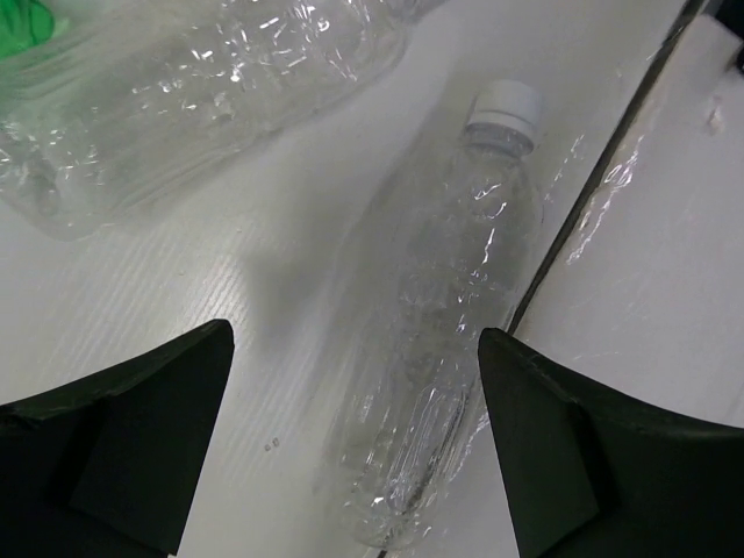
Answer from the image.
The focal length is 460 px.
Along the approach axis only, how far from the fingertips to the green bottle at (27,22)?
11.7cm
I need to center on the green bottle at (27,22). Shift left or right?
Left
